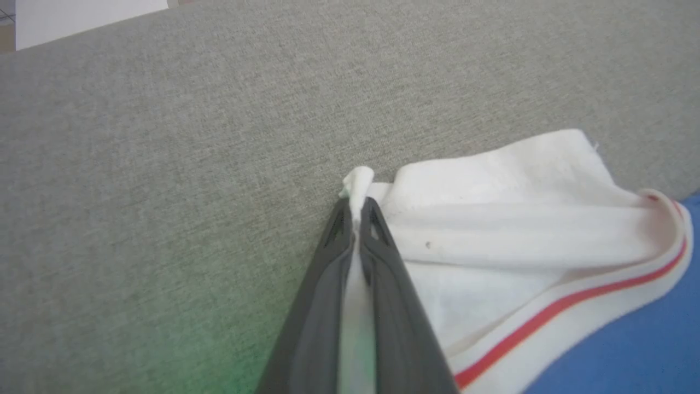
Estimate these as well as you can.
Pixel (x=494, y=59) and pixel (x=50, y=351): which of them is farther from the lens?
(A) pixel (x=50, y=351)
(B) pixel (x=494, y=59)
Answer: (B) pixel (x=494, y=59)
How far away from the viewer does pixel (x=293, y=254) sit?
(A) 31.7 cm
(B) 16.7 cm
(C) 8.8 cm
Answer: (C) 8.8 cm
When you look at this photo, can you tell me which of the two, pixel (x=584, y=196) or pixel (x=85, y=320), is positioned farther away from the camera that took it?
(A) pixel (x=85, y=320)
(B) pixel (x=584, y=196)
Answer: (B) pixel (x=584, y=196)
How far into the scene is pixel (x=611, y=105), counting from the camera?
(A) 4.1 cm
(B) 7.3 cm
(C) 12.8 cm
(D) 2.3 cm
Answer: (C) 12.8 cm
